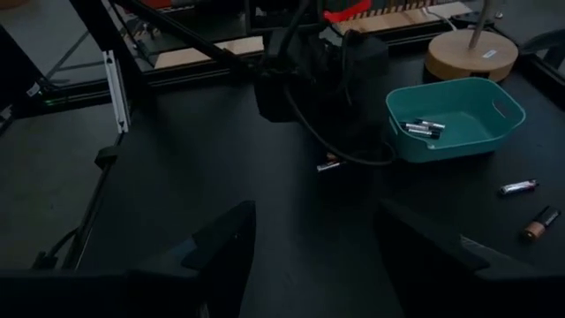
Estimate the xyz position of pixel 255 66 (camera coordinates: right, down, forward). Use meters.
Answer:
(-0.061, -0.193, 0.592)

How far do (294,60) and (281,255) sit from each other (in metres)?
0.22

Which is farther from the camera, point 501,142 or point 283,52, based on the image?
point 501,142

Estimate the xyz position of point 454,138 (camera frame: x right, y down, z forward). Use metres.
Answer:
(0.244, -0.032, 0.414)

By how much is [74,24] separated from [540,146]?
14.312 ft

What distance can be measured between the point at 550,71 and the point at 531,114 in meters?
0.10

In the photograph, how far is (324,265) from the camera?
0.32 metres

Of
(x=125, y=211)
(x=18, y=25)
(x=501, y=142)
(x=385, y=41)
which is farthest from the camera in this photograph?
(x=18, y=25)

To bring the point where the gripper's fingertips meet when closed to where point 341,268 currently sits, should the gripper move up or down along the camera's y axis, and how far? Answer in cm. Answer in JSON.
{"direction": "down", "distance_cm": 10.0}

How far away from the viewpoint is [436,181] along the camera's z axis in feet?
1.23

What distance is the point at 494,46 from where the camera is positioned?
50.2cm

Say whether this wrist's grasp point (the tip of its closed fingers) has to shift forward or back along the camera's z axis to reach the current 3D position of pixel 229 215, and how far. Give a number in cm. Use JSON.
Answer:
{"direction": "back", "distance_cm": 1.9}

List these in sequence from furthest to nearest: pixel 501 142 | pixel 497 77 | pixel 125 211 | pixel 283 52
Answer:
pixel 497 77
pixel 125 211
pixel 501 142
pixel 283 52

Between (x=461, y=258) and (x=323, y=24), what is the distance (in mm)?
260

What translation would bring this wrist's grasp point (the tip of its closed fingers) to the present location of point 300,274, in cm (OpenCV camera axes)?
(0.6, 10.8, 21.1)

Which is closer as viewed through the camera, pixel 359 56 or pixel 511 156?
pixel 359 56

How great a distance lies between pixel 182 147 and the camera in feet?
1.59

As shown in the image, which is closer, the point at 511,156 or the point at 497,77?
the point at 511,156

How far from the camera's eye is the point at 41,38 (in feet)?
10.40

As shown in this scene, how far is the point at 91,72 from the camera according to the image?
2581mm

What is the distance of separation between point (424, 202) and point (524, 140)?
0.618 feet

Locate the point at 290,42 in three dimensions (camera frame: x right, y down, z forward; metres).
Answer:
(0.004, -0.104, 0.254)

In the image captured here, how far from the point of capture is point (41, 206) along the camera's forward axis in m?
0.44

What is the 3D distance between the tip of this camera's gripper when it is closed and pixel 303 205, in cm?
27.2

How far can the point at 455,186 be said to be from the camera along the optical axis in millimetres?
367

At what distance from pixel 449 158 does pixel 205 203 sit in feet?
1.11

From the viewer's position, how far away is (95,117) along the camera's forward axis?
58.0 centimetres
